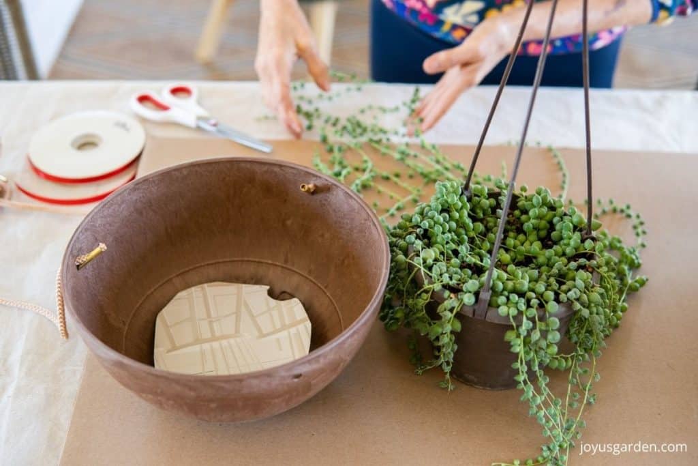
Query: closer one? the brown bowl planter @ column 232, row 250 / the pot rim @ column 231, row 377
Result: pot rim
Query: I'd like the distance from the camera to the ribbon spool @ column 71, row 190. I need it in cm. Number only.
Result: 116.3
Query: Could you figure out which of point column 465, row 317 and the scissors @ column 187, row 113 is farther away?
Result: scissors @ column 187, row 113
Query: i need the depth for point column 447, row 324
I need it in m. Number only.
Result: 0.932
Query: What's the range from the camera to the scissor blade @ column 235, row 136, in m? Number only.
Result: 1.236
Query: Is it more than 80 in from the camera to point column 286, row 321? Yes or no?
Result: No.
